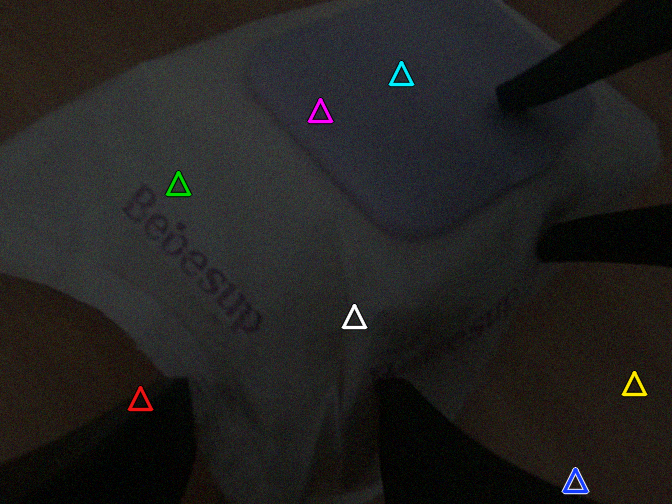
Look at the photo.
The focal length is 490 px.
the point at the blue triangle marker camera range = 171 mm
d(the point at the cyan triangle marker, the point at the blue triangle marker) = 151 mm
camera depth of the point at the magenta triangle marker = 119 mm
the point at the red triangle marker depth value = 111 mm
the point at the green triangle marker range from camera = 114 mm
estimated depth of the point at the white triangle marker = 109 mm
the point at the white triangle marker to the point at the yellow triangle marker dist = 159 mm
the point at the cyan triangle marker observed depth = 135 mm
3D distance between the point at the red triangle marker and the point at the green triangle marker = 50 mm
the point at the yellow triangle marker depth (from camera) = 202 mm
